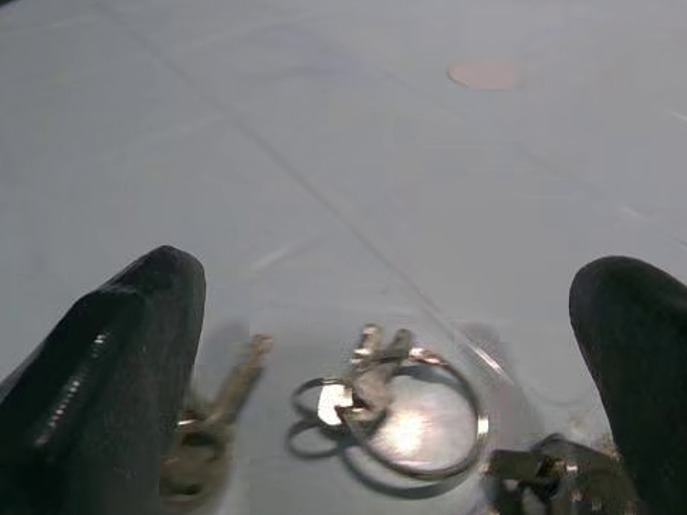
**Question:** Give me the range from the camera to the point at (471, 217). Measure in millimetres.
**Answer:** About 240 millimetres

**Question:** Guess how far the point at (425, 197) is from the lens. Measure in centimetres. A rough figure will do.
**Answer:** About 25 centimetres

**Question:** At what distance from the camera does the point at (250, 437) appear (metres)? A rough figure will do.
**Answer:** About 0.16 metres

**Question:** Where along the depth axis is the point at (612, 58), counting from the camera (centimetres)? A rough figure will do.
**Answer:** About 39 centimetres

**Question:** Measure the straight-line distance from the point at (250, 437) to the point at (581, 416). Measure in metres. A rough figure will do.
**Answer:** About 0.09 metres

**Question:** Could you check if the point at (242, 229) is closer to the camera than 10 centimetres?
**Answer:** No

